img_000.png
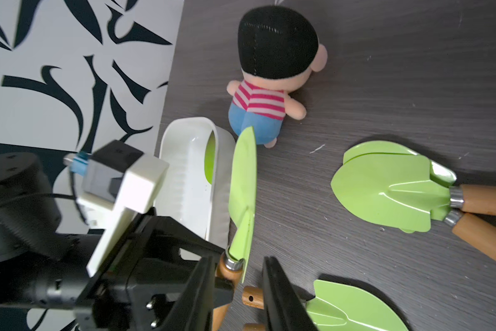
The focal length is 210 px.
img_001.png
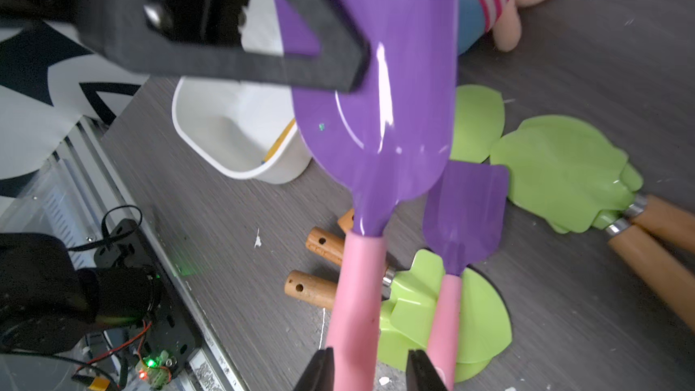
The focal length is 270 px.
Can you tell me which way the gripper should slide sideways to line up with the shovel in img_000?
right
